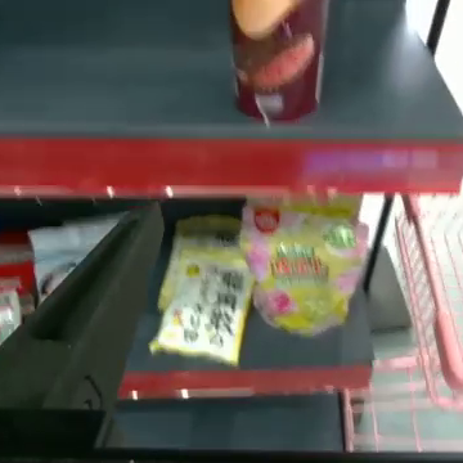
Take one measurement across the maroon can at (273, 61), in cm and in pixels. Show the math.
Actual size ≈ 5.9 cm
Edges: (234, 61), (322, 61)
Size in the image = 322 - 234 = 88 px
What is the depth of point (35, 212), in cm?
76.3
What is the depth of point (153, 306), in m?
0.678
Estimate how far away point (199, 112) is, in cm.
31.6
